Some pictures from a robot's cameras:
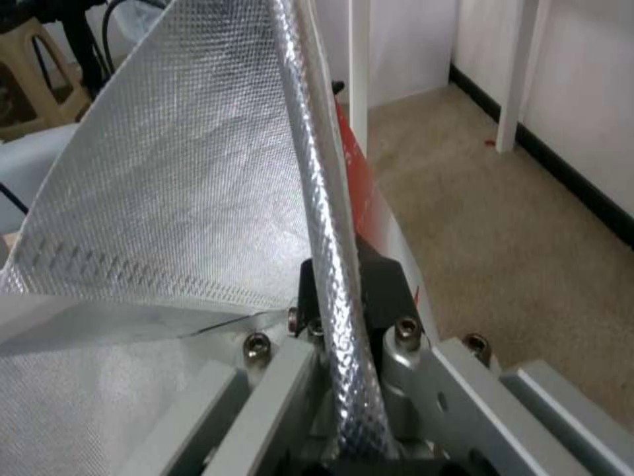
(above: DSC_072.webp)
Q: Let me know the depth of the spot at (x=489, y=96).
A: 1.248 m
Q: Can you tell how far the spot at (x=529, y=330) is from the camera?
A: 0.720 m
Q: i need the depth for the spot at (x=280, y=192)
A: 0.179 m
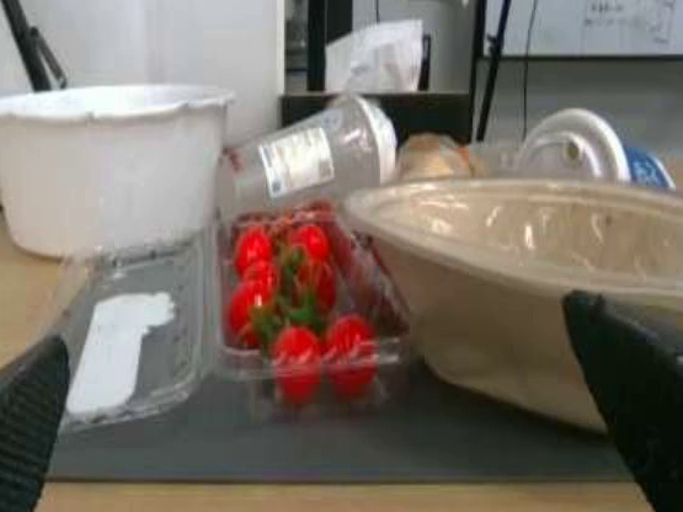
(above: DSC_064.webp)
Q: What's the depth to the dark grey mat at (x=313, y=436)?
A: 0.261 m
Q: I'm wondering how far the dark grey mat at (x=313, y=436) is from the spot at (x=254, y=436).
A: 0.026 m
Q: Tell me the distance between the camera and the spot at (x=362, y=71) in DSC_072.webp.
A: 0.892 m
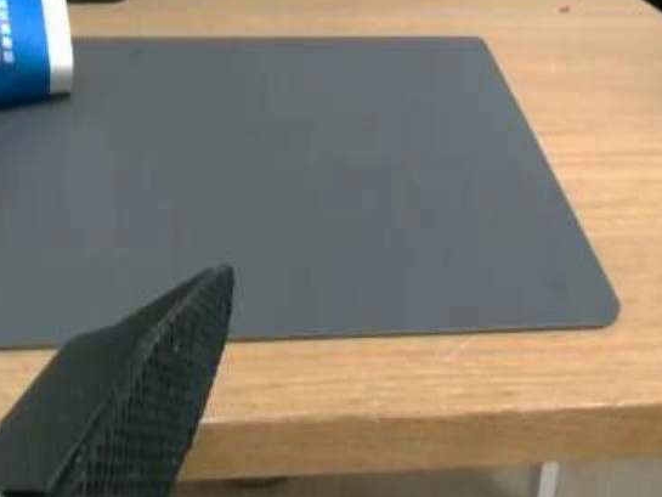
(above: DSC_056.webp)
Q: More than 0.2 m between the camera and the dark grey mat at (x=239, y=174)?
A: yes
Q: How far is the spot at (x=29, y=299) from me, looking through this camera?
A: 0.270 m
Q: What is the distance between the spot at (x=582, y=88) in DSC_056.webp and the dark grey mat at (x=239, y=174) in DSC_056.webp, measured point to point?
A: 0.267 m
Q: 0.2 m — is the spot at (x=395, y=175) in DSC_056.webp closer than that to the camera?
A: no
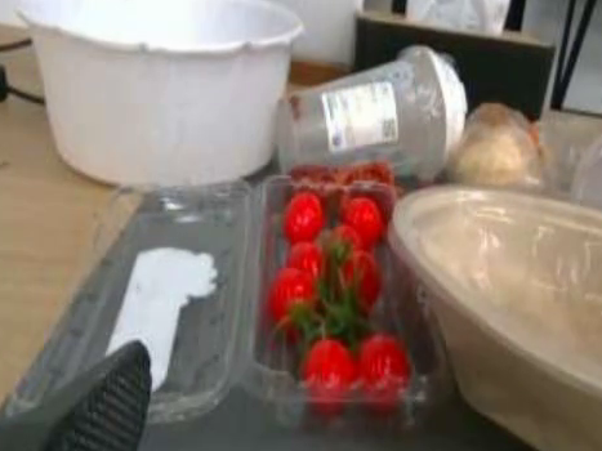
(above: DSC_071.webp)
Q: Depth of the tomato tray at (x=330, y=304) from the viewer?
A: 0.341 m
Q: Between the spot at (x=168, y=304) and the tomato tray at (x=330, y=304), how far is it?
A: 0.091 m
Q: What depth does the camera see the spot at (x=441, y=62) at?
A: 0.514 m
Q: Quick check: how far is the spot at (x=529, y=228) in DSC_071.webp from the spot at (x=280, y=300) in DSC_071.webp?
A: 0.143 m
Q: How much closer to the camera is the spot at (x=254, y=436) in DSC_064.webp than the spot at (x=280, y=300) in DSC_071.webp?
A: 0.082 m
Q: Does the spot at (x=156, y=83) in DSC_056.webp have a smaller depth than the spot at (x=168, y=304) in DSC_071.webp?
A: no
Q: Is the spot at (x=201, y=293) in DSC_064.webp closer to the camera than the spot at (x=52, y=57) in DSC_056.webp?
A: yes
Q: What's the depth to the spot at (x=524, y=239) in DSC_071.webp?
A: 0.344 m
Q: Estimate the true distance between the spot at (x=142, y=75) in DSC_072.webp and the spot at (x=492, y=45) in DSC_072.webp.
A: 1.350 m
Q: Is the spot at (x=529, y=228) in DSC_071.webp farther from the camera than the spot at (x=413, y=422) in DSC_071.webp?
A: yes
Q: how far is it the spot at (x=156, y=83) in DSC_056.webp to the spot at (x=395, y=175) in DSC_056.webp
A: 0.240 m
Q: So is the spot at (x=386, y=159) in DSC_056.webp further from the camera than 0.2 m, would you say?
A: yes
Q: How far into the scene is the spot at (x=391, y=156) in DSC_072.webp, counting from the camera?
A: 1.201 m
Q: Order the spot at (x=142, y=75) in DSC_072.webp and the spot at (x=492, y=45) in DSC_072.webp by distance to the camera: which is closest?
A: the spot at (x=142, y=75) in DSC_072.webp
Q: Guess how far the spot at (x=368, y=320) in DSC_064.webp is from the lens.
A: 0.314 m
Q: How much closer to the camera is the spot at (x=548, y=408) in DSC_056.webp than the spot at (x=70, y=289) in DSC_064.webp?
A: 0.199 m
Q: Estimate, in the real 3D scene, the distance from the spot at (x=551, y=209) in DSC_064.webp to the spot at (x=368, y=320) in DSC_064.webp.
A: 0.115 m
